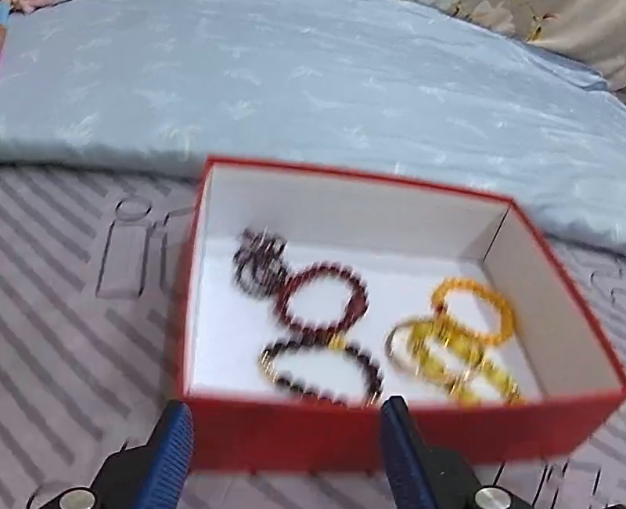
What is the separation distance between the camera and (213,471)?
202mm

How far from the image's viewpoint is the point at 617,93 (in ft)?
3.456

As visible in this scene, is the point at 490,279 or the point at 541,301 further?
the point at 490,279

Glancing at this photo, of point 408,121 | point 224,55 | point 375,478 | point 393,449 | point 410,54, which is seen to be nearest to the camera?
point 393,449

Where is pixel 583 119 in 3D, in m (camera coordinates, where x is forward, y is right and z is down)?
(0.786, 0.514, -0.261)

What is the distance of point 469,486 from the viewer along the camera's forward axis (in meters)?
0.082

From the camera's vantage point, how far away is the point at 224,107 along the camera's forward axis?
1.391 feet

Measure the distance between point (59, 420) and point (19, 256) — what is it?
132mm

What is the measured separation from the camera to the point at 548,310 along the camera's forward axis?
0.953ft

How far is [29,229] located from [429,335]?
0.929ft

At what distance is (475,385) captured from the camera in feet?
0.894

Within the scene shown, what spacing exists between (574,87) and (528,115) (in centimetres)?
49.8

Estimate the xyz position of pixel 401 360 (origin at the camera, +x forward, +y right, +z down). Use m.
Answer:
(0.278, 0.053, 0.062)

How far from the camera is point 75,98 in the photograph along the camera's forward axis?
0.392 m

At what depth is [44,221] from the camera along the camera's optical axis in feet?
1.012

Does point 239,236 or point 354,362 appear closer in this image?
point 354,362

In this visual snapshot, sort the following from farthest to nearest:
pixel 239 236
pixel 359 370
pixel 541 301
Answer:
pixel 239 236, pixel 541 301, pixel 359 370

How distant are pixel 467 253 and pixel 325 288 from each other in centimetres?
12.9

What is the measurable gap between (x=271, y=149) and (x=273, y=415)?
0.253 m

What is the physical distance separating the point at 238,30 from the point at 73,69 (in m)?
0.288

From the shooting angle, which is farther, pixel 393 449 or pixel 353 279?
pixel 353 279

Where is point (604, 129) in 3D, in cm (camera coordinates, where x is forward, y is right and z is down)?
(78.8, 56.5, -24.7)

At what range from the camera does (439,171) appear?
0.413 metres
